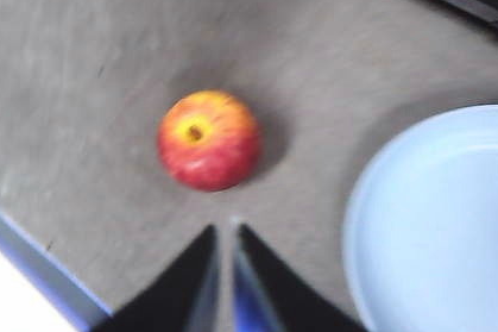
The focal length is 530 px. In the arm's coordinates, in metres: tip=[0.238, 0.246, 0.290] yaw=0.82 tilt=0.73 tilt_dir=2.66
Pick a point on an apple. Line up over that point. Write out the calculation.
Apple: pixel (209, 139)
Spot straight below the gripper: (312, 291)
Offset right in the image ≈ -0.062 m
Offset up in the image ≈ 0.096 m
Image right, in the arm's axes = (cos(yaw), sin(yaw)) = (cos(0.82), sin(0.82)) = (0.682, 0.731)
Image up, in the arm's axes = (-sin(yaw), cos(yaw)) = (-0.731, 0.682)
Move = offset right × image right + offset up × image up = -0.062 × (0.682, 0.731) + 0.096 × (-0.731, 0.682) = (-0.112, 0.020) m
Goal = tip + move = (0.238, 0.246) + (-0.112, 0.020) = (0.126, 0.266) m
Length of the move = √((-0.112)² + 0.020²) = 0.114 m
Already lined up (within 0.02 m)? 0.114 ≥ 0.02, so no
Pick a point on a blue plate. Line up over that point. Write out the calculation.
Blue plate: pixel (481, 231)
Spot straight below the gripper: (312, 291)
Offset right in the image ≈ 0.115 m
Offset up in the image ≈ 0.038 m
Image right, in the arm's axes = (cos(yaw), sin(yaw)) = (cos(0.82), sin(0.82)) = (0.682, 0.731)
Image up, in the arm's axes = (-sin(yaw), cos(yaw)) = (-0.731, 0.682)
Move = offset right × image right + offset up × image up = 0.115 × (0.682, 0.731) + 0.038 × (-0.731, 0.682) = (0.051, 0.110) m
Goal = tip + move = (0.238, 0.246) + (0.051, 0.110) = (0.289, 0.356) m
Length of the move = √(0.051² + 0.110²) = 0.121 m
Already lined up (within 0.02 m)? 0.121 ≥ 0.02, so no
